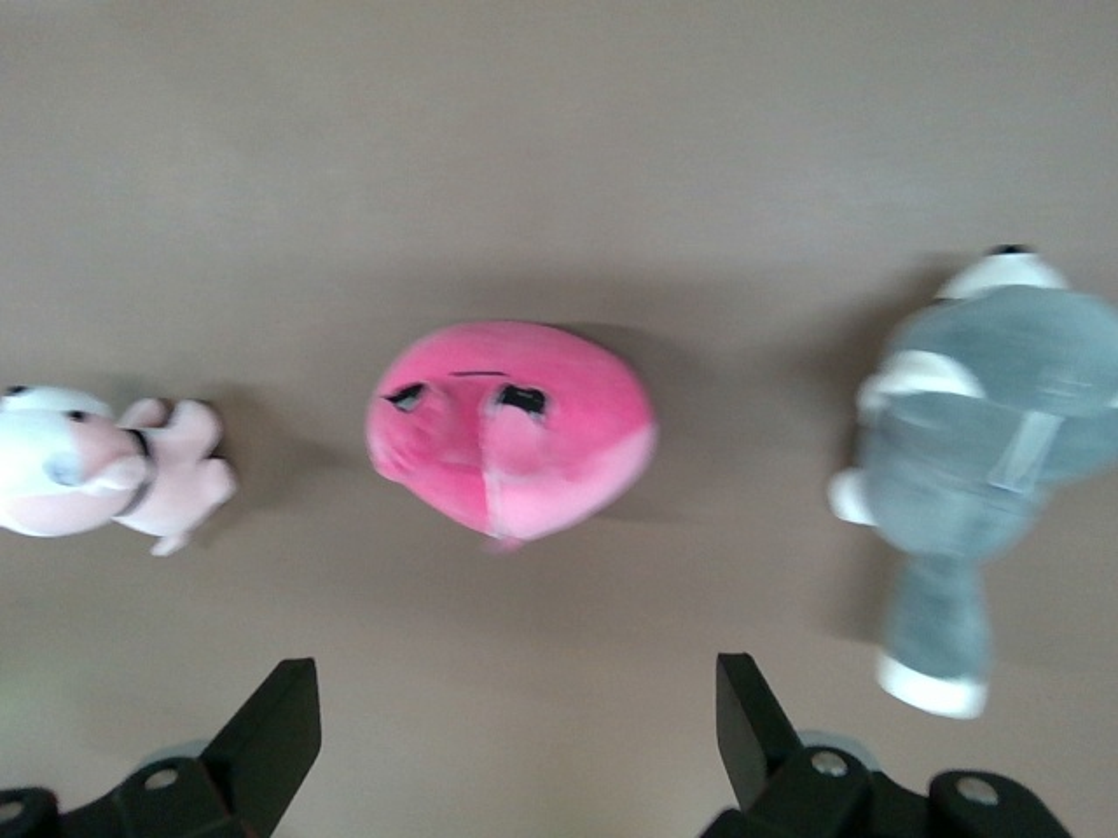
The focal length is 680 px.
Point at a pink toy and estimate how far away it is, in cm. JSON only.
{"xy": [514, 426], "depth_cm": 34.4}
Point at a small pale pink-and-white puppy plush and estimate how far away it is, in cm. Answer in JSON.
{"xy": [79, 470], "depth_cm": 47.8}
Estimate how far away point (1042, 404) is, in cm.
30.7
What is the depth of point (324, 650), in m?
0.652
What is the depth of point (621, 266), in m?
0.492
